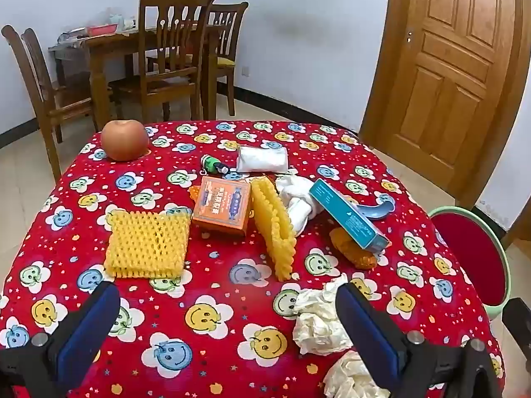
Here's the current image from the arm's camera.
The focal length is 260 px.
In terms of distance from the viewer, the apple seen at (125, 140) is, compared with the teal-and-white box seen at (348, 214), farther.
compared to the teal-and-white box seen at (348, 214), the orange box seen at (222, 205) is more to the left in this shot.
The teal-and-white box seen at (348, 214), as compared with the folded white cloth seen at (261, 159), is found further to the right in the image.
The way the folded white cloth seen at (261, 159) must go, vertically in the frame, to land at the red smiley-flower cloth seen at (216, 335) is down.
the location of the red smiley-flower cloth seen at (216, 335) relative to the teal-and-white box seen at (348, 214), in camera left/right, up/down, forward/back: 5 inches left, 4 inches down and 1 inch back
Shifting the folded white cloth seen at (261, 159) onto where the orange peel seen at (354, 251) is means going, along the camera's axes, 3 inches right, 4 inches down and 4 inches back.
